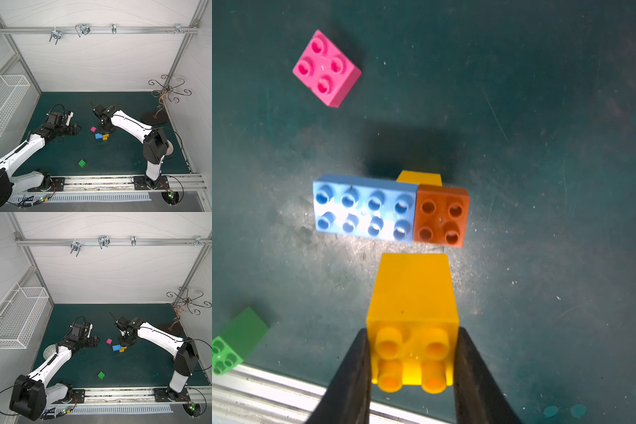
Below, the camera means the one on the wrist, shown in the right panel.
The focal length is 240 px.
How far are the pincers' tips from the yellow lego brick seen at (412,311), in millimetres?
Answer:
roughly 21mm
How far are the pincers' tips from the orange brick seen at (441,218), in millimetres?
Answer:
roughly 71mm
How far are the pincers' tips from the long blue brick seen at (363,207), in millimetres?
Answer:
roughly 77mm
